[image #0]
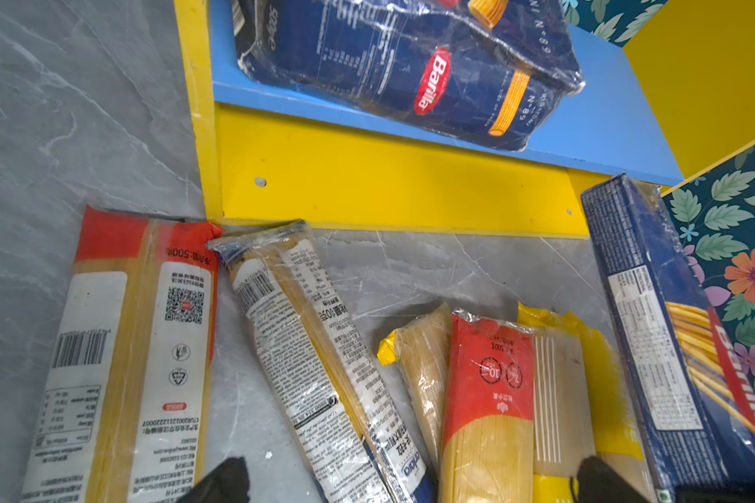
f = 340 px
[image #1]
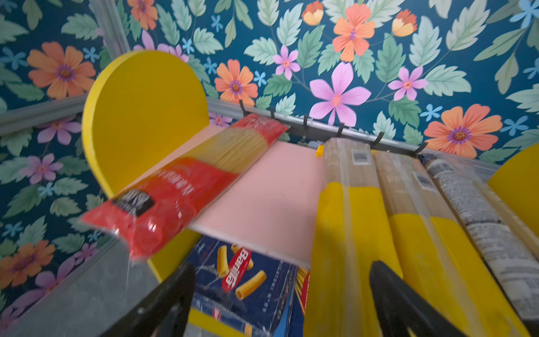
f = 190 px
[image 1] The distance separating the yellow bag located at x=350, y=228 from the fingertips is 4 inches.
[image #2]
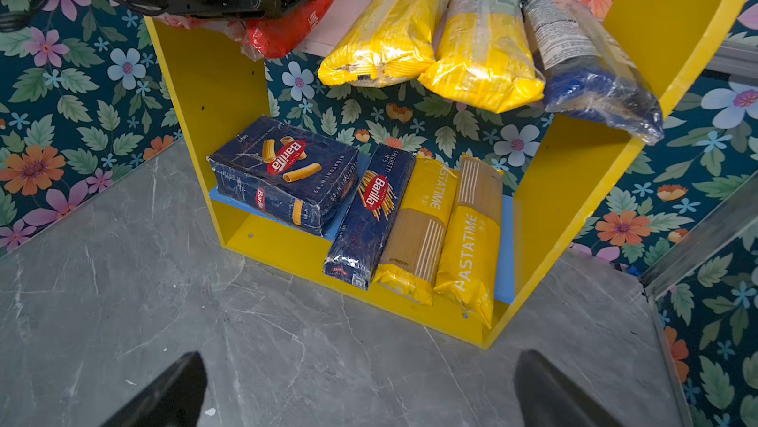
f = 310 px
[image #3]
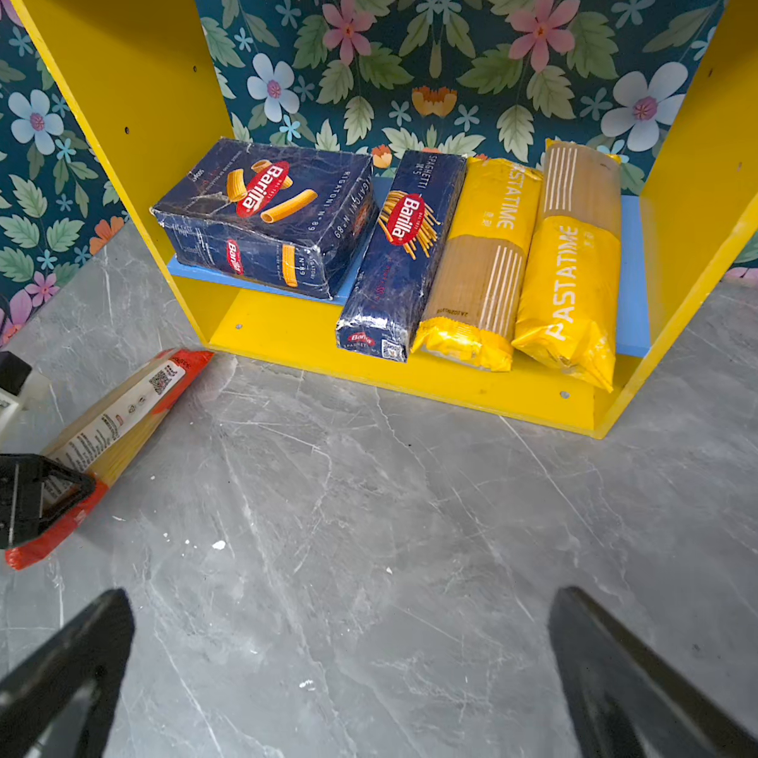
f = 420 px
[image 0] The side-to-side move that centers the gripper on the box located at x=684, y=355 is 7 inches right.
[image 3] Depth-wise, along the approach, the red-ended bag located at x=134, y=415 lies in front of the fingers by 13 inches.
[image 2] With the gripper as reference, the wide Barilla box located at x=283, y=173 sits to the left.
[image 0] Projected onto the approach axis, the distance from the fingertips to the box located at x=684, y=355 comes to 4 inches.
